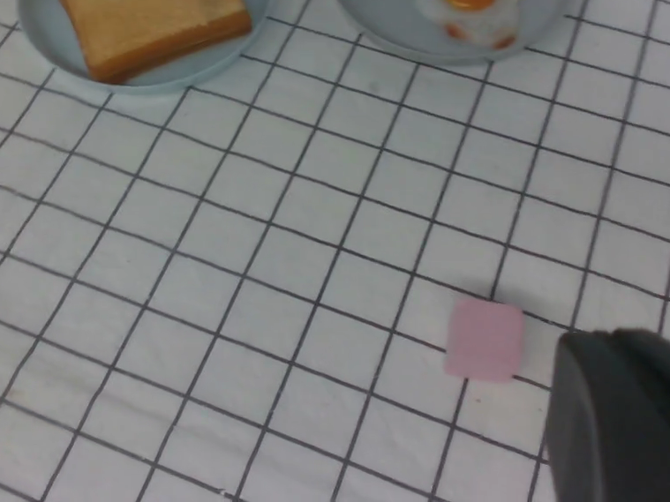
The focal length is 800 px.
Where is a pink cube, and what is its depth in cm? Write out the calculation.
Position in the image: (483, 339)
Edge pixels: (478, 380), (490, 301)
Span in the image = √((490 − 478)² + (380 − 301)²) = 80 px
True span ≈ 4.6 cm
Distance = focal length × true span ÷ span in the image = 800 × 4.6 ÷ 80 = 46.0 cm
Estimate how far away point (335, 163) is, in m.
0.535
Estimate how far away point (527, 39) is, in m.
0.570
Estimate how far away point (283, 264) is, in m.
0.498
